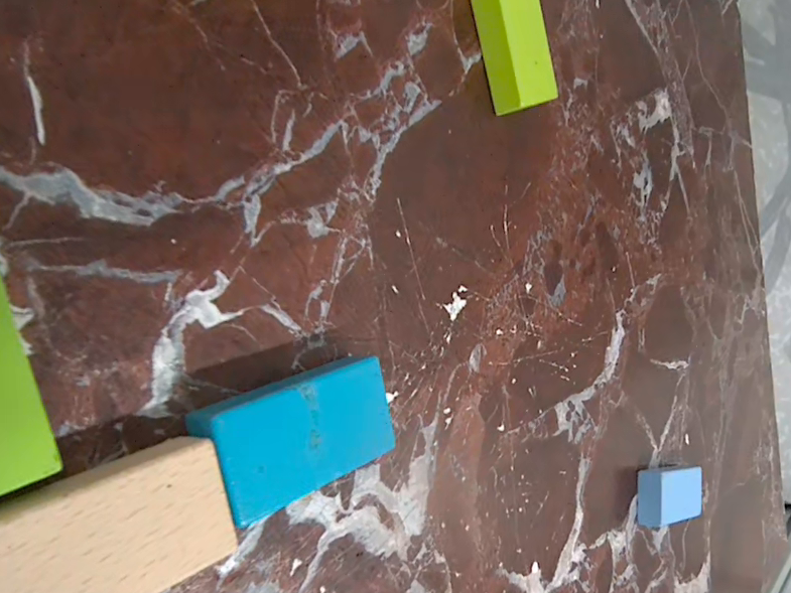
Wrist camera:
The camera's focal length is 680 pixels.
Query: Before I do anything, I need to know how wide the small blue block at <303, 430> is. In cm, please.
Result: 3.1 centimetres
Query: Tell which is farther away: the plain wooden block at <75, 552> or the small blue block at <303, 430>.
Result: the small blue block
